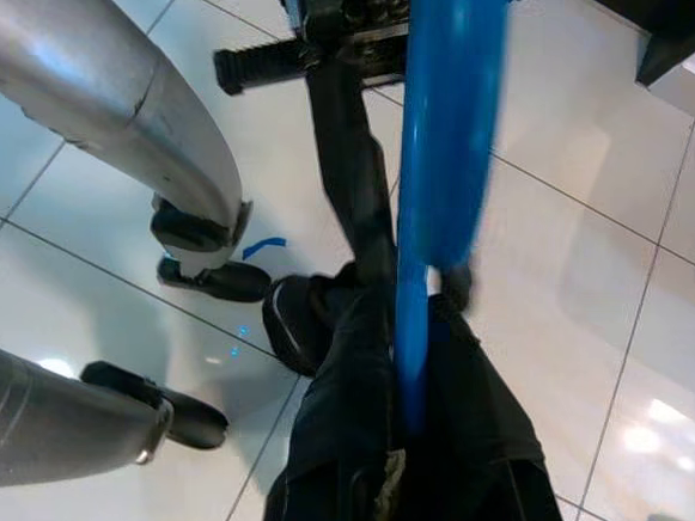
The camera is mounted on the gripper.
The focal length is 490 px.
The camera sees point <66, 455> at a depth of 35 centimetres.
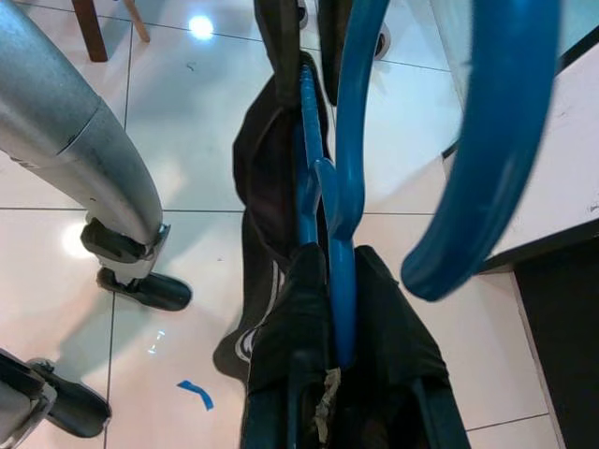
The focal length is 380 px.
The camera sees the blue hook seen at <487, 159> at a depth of 6 centimetres.
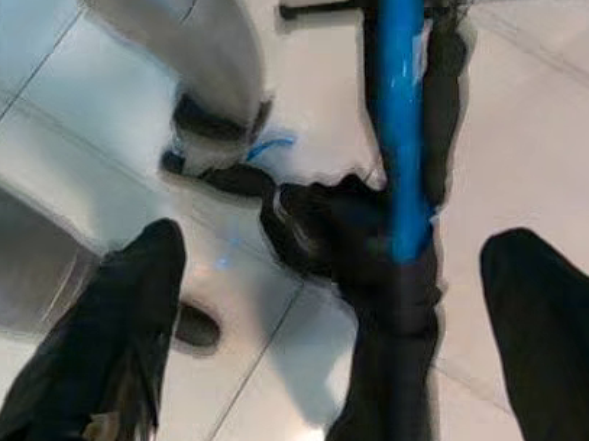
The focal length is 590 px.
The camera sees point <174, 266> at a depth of 10 centimetres.
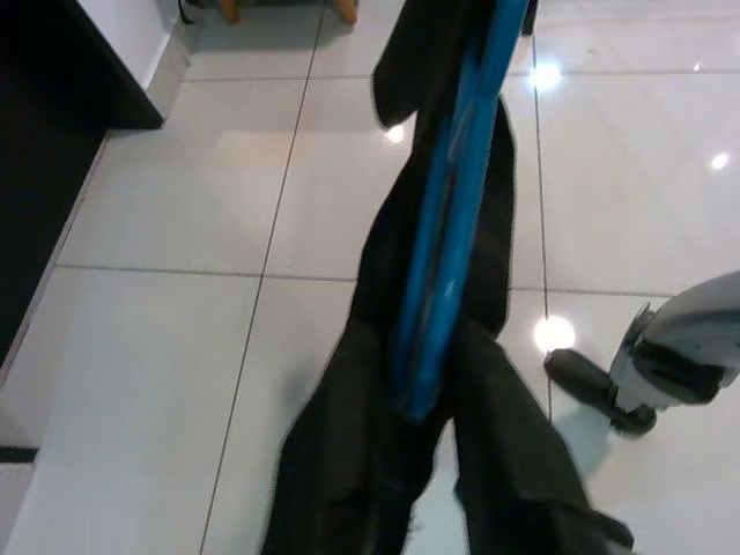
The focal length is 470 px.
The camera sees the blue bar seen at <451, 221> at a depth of 10 centimetres.
